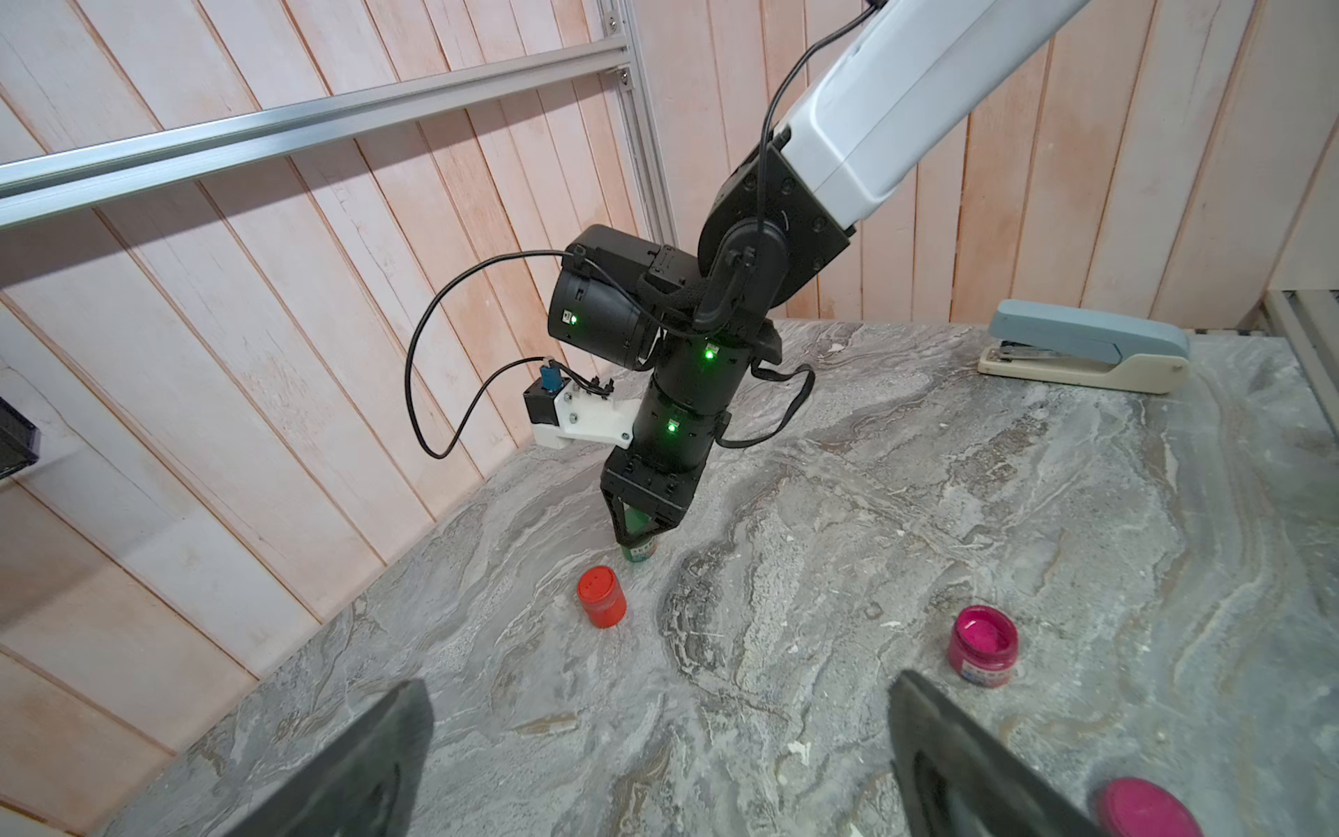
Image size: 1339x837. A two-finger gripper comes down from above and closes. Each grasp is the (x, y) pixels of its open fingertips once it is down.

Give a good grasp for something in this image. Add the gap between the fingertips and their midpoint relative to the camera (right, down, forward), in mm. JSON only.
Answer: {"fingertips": [[932, 633], [1034, 678]], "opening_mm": 53, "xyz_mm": [197, 129, 285]}

